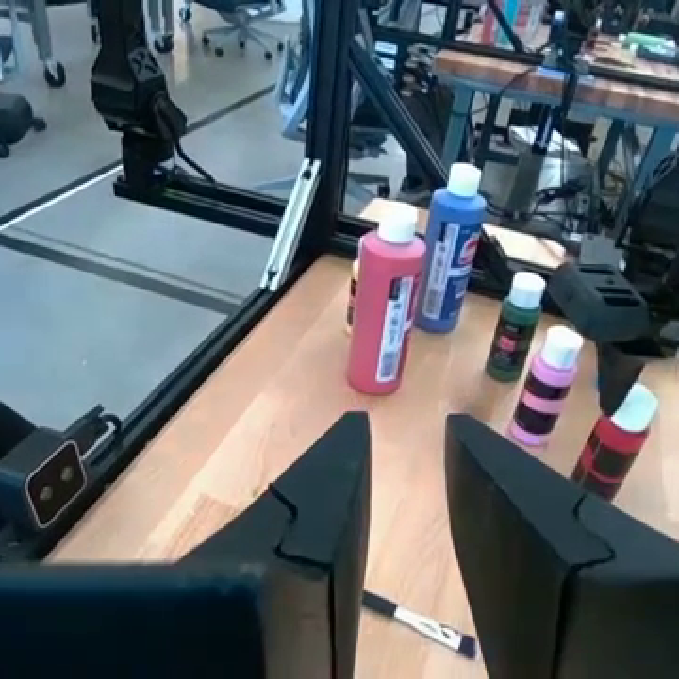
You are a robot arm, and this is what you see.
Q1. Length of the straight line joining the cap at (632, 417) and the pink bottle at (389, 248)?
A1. Close to 20.5 centimeters.

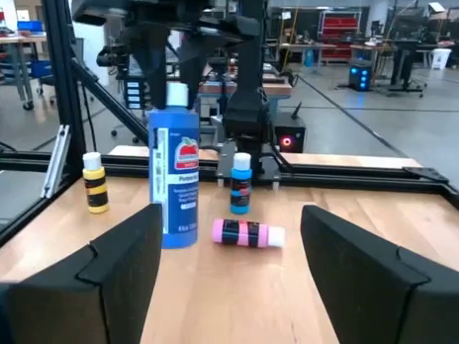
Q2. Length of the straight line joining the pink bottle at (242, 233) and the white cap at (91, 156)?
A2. Close to 26.6 centimeters.

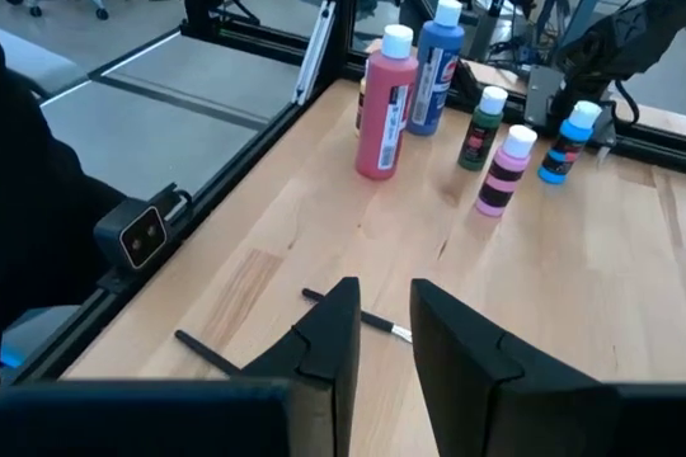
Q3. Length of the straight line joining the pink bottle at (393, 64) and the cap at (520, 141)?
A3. Close to 14.3 centimeters.

